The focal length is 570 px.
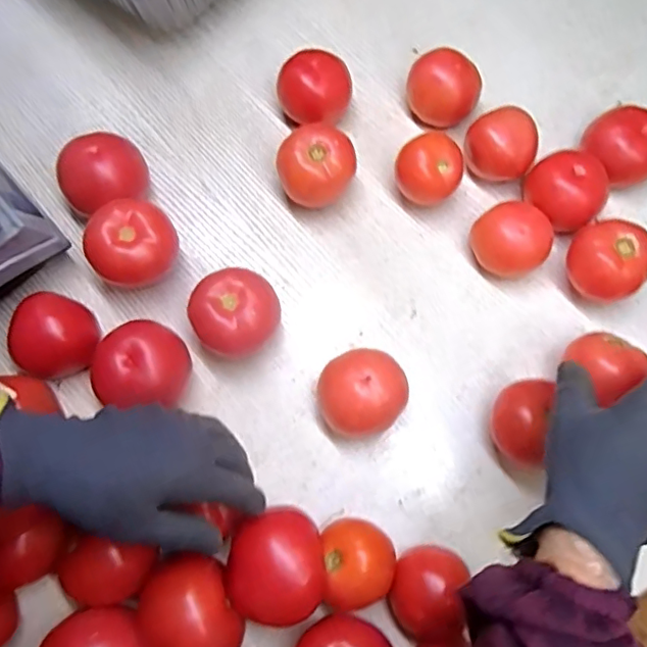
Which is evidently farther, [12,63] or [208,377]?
[12,63]

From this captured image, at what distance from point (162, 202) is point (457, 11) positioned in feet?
1.219

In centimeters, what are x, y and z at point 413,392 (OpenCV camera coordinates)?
(7.7, 5.8, 48.0)

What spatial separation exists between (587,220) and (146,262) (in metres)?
0.378

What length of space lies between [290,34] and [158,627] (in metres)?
0.550

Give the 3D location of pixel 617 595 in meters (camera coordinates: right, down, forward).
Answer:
(0.149, 0.137, 0.286)

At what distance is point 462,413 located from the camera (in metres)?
0.479

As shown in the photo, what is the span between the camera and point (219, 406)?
0.482 m

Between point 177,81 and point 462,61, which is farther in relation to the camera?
point 177,81

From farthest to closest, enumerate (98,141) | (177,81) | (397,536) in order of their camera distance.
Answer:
(177,81) > (98,141) > (397,536)

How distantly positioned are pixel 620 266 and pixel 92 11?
0.584m

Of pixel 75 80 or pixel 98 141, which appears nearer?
pixel 98 141

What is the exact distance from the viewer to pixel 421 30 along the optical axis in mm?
601

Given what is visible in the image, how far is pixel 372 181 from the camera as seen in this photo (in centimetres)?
53.9

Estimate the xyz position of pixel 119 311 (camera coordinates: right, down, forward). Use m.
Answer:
(-0.183, -0.011, 0.508)

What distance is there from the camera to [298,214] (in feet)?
1.738

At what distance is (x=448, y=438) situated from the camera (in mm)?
474

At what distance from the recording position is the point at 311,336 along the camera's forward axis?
50.3 centimetres

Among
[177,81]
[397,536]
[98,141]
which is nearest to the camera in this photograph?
[397,536]

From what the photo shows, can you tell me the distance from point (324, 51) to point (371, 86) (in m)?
0.071

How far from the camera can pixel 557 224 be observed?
50.6 centimetres

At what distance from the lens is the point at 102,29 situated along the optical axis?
60.5 centimetres

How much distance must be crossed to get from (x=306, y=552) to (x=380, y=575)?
0.059 m
